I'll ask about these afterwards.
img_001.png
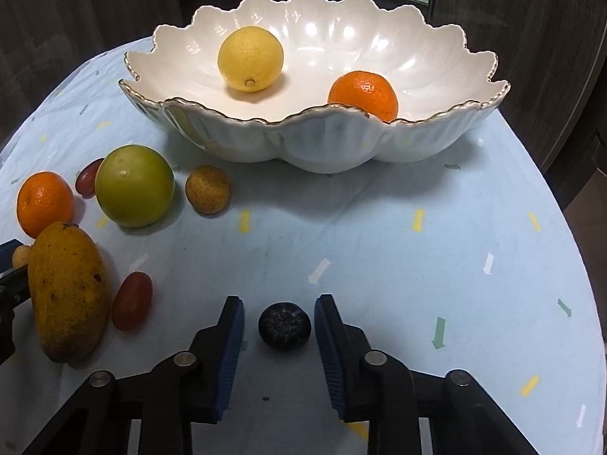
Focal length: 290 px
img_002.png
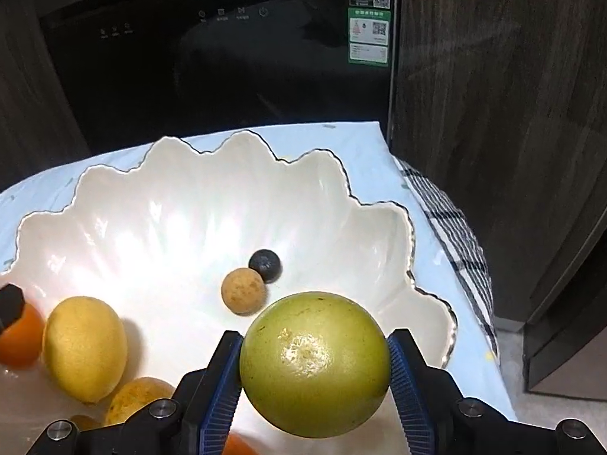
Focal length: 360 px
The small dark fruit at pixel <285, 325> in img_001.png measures 2.2 cm across.
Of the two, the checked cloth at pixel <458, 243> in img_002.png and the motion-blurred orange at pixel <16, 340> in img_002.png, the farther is the checked cloth.
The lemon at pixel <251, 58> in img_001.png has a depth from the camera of 18.4 cm.
